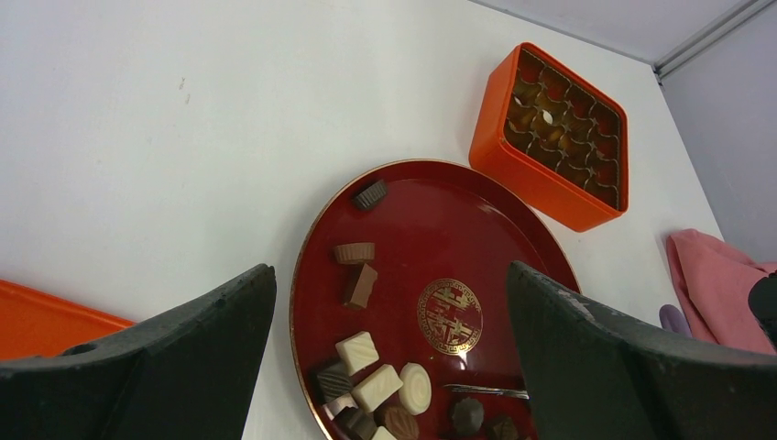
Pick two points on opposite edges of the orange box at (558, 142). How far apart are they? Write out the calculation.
True size ≈ 20.4 cm
Edge pixels: (484, 94), (628, 187)
Size in the image = √((628 - 484)² + (187 - 94)²) = 171 px
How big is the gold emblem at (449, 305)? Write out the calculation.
True size ≈ 6.8 cm
Edge pixels: (449, 279), (449, 354)
Size in the image = 354 - 279 = 75 px
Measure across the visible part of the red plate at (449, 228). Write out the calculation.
True size ≈ 20.4 cm
Edge pixels: (347, 185), (468, 383)
Size in the image = √((468 - 347)² + (383 - 185)²) = 232 px
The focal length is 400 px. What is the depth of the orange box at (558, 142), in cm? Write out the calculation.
Depth = focal length · true size / size in the image = 400 · 20.4 / 171 = 47.7 cm
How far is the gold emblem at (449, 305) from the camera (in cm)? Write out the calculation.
Depth = focal length · true size / size in the image = 400 · 6.8 / 75 = 36.3 cm
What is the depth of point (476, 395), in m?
0.345
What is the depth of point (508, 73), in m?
0.461
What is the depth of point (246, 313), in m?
0.119
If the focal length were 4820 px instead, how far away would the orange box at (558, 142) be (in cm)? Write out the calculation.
Depth = focal length · true size / size in the image = 4820 · 20.4 / 171 = 575.0 cm
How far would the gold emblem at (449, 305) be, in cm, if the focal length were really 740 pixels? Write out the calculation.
Depth = focal length · true size / size in the image = 740 · 6.8 / 75 = 67.1 cm
